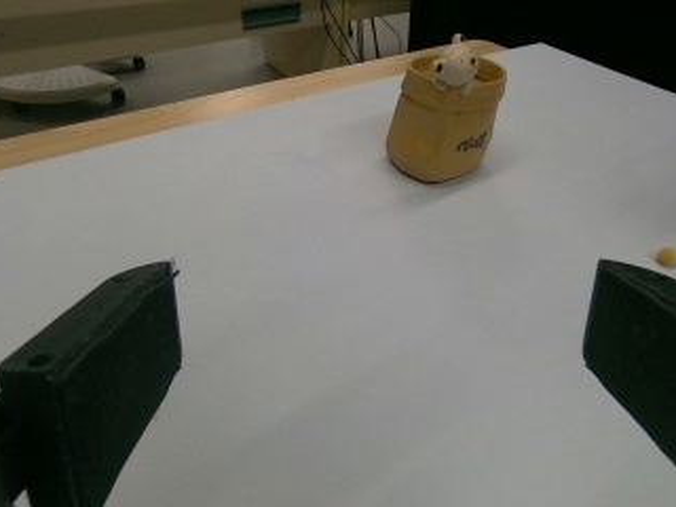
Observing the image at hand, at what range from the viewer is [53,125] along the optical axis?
1.630 m

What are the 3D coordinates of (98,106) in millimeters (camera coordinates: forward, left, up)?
(1753, 926, 568)

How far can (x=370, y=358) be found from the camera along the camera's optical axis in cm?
23.8

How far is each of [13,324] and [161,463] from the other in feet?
0.399

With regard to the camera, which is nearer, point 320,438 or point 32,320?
point 320,438

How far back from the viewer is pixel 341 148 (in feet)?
1.301

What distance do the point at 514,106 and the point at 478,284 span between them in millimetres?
277

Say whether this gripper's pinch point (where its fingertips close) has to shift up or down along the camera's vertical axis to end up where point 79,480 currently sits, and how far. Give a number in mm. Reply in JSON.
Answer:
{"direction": "down", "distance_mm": 23}

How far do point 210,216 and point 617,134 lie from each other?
0.390 metres

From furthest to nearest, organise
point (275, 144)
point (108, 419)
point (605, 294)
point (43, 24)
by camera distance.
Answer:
point (43, 24)
point (275, 144)
point (605, 294)
point (108, 419)

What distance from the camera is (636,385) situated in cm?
8.0

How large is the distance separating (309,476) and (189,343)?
0.094 m

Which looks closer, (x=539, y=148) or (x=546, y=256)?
(x=546, y=256)

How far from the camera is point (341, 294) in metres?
0.269

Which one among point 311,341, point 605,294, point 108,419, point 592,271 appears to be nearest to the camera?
point 108,419

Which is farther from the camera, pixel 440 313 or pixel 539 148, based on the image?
pixel 539 148

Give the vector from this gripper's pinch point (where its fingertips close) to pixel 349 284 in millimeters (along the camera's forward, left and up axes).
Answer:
(163, 2, -11)

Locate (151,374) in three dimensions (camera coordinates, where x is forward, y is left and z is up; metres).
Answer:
(0.079, 0.032, -0.021)

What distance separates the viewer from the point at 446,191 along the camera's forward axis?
0.354 meters

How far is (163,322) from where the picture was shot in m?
0.083

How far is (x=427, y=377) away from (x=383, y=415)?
0.105 ft

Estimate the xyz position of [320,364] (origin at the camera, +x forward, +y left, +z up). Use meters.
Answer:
(0.233, 0.009, -0.056)

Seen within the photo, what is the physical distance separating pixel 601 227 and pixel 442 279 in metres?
0.138

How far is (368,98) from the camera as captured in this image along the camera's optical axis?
1.559 feet

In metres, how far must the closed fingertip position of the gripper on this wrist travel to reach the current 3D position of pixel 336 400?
0.122

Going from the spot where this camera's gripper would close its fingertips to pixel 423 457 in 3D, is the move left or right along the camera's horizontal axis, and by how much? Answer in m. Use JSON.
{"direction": "right", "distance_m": 0.029}

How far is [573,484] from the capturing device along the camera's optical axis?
19.4cm
